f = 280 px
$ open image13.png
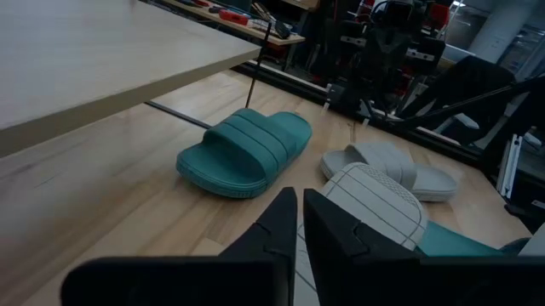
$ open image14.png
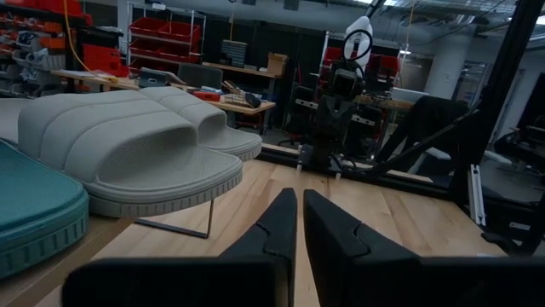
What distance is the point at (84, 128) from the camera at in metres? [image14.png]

0.175

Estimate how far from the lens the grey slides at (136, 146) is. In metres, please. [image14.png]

0.185

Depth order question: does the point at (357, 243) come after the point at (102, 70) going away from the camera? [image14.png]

Nope.

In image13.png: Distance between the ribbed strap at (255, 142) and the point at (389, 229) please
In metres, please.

0.178

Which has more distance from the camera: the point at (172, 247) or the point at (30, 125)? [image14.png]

point at (172, 247)

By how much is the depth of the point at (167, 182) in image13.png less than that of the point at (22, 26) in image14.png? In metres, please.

2.130

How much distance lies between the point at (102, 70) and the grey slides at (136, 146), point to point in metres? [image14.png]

3.057

